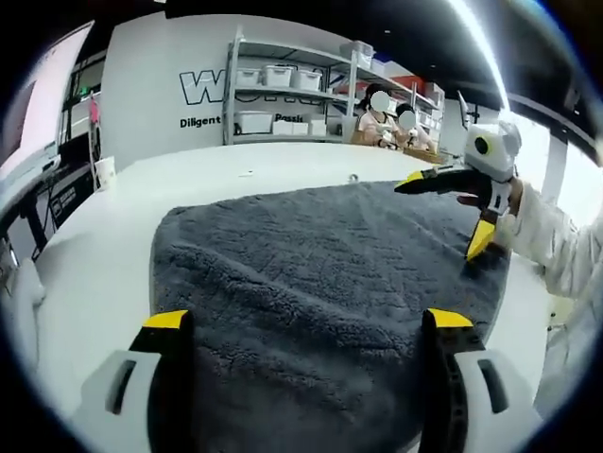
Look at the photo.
- real distance the grey towel at pixel 319,292 to the point at 318,187: 23.6 centimetres
- the point at 390,71 z distance from camera: 301.2 centimetres
- range to the grey towel at pixel 319,292: 14.2 centimetres
- the point at 201,286 behind the point at 313,361 (depth): 4.1 centimetres
- dist the point at 214,384 to the point at 276,300: 7.3 centimetres
- 3D distance between the point at 201,286 and the point at 160,344: 7.4 centimetres
- the point at 313,361 / the point at 390,71 distance: 488.1 centimetres
- farther from camera (the point at 276,300 vs the point at 318,187): the point at 318,187
